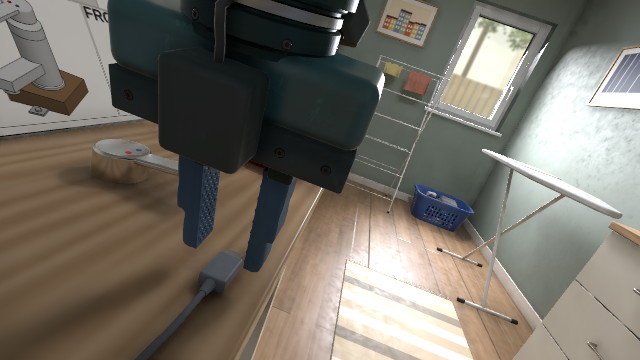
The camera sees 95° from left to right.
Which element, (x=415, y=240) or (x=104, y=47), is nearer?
(x=104, y=47)

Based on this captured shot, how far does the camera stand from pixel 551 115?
2.48 metres

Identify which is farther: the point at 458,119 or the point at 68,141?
the point at 458,119

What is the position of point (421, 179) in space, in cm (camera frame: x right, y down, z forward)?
(113.1, -0.6, 328.1)

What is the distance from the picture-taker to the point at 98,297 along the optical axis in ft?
0.51

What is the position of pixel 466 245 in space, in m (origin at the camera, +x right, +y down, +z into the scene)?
(1.368, 0.612, 2.749)

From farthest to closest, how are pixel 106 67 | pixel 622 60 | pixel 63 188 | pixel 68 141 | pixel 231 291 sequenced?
pixel 622 60 → pixel 106 67 → pixel 68 141 → pixel 63 188 → pixel 231 291

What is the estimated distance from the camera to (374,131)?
3.22 metres

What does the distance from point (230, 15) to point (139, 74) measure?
0.06 m

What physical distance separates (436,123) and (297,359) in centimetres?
268.3

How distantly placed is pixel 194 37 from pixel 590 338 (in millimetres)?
1505

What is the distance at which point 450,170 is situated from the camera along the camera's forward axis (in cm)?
319.9

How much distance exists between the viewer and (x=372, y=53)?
300.1 centimetres

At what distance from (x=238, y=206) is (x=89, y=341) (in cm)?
16.5

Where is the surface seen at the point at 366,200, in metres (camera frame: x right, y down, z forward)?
(0.468, 0.206, 2.965)

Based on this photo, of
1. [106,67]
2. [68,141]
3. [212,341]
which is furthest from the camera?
[106,67]

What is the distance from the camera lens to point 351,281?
1.67 metres

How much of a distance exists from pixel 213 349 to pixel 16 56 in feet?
1.08

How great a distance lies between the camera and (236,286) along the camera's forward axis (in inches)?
7.67

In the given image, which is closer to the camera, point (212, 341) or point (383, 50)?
point (212, 341)

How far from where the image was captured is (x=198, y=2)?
97mm

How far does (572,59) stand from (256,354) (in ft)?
10.55

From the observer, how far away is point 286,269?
1583 millimetres
